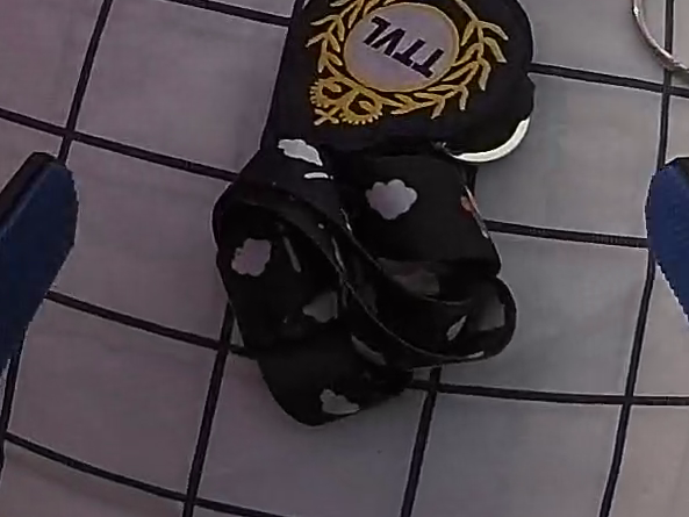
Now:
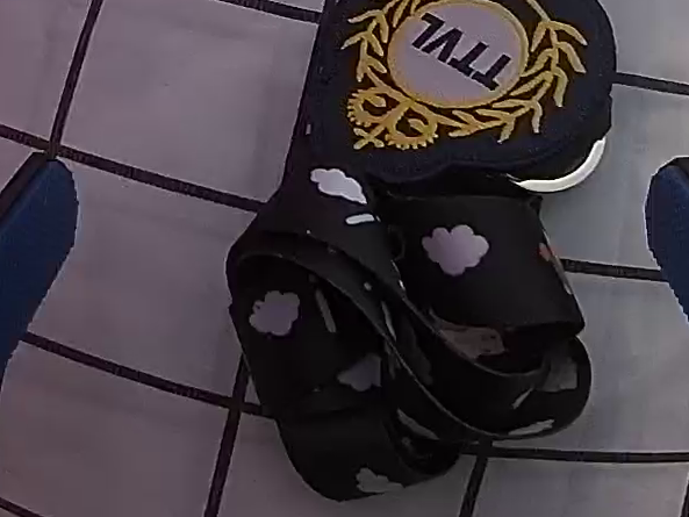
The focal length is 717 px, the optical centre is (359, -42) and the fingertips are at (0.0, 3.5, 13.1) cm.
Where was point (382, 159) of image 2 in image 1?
[337, 133]
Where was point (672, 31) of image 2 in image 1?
[589, 29]
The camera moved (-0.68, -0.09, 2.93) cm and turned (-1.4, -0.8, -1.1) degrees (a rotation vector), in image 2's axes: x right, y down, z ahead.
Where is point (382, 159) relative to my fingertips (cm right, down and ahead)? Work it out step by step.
In image 1: (337, 133)
Lens distortion: small
With the camera's turn undone = (337, 133) rotated by (1.4, 0.8, 1.1) degrees = (344, 114)
Disparity in y = 114 - 159 = -45 px
Pixels from centre = 114 - (-42) = 156 px
Depth = (focal length * move down - pixels from centre * move ahead) / disparity = (717 * (-0.09) - 156 * 2.93) / (-45) = (-64.53 - 457.08) / (-45) = -521.61 / (-45) = 11.6 cm
Right of the camera ~ 0.4 cm
Down from the camera ~ 3.4 cm
From the fingertips = (right, down, depth) - fingertips = (0.4, 3.4, 11.6) - (0.0, 3.5, 13.1) = (0.4, -0.1, -1.5) cm
Would the fingertips close on that exact spot? yes
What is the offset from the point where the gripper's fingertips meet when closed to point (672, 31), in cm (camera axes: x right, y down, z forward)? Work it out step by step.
In image 1: (589, 29)
Lens distortion: too large to triangulate
Depth by eye ~ 14.1 cm
Right of the camera ~ 6.6 cm
Down from the camera ~ 1.6 cm
From the fingertips = (right, down, depth) - fingertips = (6.6, 1.6, 14.1) - (0.0, 3.5, 13.1) = (6.6, -1.9, 1.0) cm
Would the fingertips close on that exact spot? no
